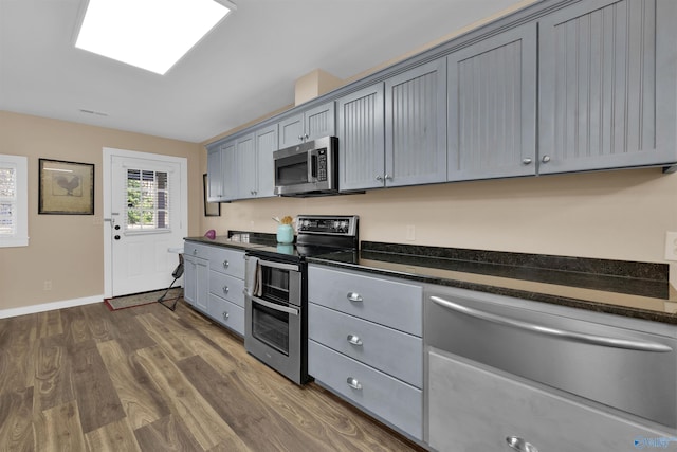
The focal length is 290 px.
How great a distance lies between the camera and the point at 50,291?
3.67m

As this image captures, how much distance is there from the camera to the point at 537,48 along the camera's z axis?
4.36ft

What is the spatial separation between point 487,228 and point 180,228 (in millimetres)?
4662

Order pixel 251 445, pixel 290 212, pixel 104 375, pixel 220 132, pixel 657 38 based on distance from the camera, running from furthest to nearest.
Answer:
1. pixel 220 132
2. pixel 290 212
3. pixel 104 375
4. pixel 251 445
5. pixel 657 38

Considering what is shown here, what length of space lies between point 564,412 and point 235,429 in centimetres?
161

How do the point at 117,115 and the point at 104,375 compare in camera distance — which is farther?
the point at 117,115

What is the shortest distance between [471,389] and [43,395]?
269 centimetres

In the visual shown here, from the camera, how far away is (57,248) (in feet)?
12.2

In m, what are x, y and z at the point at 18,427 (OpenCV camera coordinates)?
(-1.83, 1.15, 1.64)

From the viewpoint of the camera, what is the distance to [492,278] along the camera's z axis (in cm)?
129

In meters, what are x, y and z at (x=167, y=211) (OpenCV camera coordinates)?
(-2.78, -0.24, 4.66)

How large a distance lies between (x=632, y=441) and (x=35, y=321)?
16.5 ft

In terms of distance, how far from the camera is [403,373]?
1469 millimetres

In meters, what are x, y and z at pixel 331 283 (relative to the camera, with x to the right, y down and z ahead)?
(-0.04, 0.36, 1.81)

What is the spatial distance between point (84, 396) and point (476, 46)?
10.6ft

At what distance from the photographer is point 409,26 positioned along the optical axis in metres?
1.93

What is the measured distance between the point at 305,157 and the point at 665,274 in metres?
2.23

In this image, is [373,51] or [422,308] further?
[373,51]

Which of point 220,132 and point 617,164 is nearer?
point 617,164

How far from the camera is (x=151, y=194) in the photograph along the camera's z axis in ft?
14.7

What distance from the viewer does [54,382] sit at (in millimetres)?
2078

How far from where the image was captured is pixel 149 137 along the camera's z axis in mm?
4445

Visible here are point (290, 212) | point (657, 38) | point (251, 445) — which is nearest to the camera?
point (657, 38)
